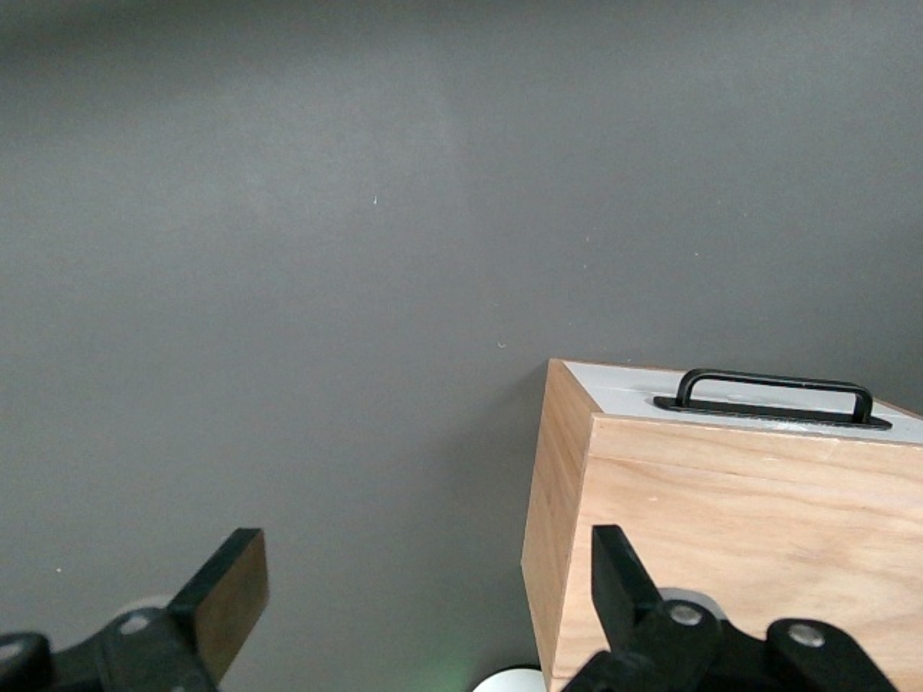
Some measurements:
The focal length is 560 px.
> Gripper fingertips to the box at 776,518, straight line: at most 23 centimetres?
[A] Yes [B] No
[B]
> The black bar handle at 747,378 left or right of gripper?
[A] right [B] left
[A]
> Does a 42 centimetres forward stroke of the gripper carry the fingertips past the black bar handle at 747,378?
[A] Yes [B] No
[A]
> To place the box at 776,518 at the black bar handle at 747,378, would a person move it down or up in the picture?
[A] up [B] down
[A]
